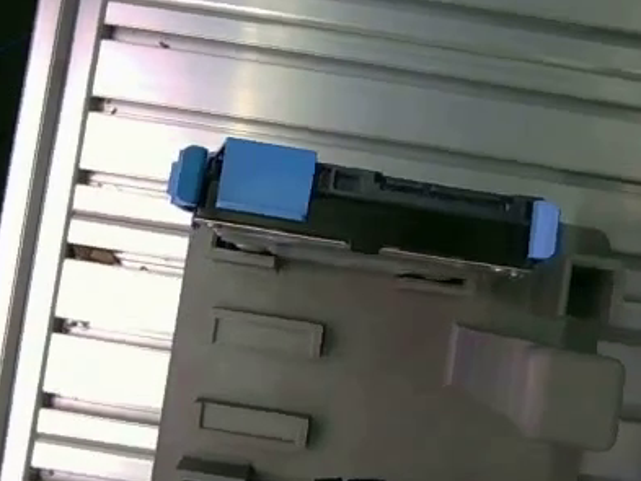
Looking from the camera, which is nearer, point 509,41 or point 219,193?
point 219,193

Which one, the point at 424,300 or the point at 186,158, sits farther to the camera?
the point at 424,300

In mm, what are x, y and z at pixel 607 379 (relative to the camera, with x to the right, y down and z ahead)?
(88, 42, 198)

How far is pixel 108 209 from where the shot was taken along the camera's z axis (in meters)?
0.342

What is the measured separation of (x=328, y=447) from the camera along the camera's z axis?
0.327 m

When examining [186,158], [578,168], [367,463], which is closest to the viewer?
[186,158]

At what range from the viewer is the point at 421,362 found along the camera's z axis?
33.1 cm

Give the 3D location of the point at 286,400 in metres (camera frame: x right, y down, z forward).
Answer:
(-0.018, 0.081, 0.327)

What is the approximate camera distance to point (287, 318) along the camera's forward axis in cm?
32.3

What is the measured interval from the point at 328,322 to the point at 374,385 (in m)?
0.040

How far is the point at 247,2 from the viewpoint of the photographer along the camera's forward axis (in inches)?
13.86

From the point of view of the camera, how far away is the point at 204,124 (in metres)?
0.349

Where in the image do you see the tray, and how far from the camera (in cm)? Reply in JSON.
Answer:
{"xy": [359, 385], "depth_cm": 32.9}

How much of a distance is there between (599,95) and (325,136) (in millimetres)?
149

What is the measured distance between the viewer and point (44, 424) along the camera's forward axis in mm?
333

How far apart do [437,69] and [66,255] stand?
0.730 feet

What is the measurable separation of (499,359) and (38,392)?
0.239m

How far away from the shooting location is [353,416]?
0.328 m
